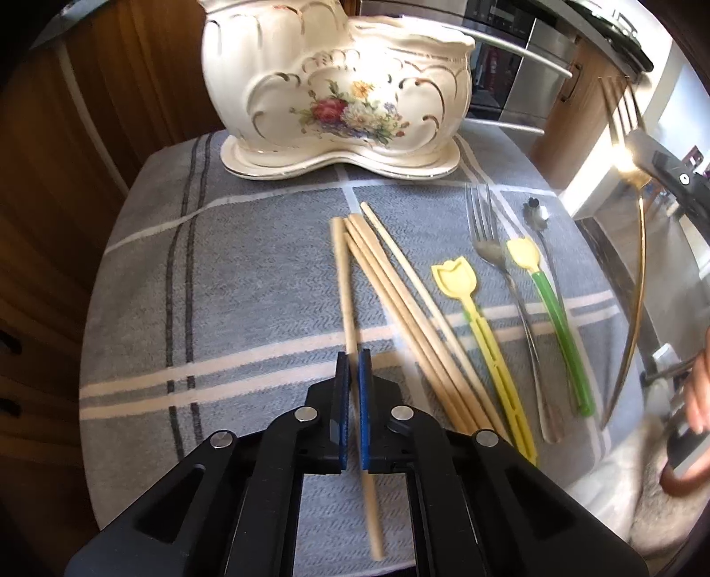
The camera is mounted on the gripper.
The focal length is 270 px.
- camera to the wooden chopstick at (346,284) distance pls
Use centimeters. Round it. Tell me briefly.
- The wooden chopstick at (346,284) lies at roughly 15 centimeters from the camera.
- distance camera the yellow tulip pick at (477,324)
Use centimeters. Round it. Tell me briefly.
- The distance from the camera to the yellow tulip pick at (477,324) is 14 centimeters.
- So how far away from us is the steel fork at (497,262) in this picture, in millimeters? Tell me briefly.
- In this image, the depth of the steel fork at (497,262) is roughly 167 millimeters.
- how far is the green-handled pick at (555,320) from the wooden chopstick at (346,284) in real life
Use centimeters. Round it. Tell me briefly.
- From the wooden chopstick at (346,284) to the green-handled pick at (555,320) it is 14 centimeters.
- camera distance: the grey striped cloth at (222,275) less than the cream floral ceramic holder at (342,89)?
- no
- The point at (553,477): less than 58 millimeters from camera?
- no
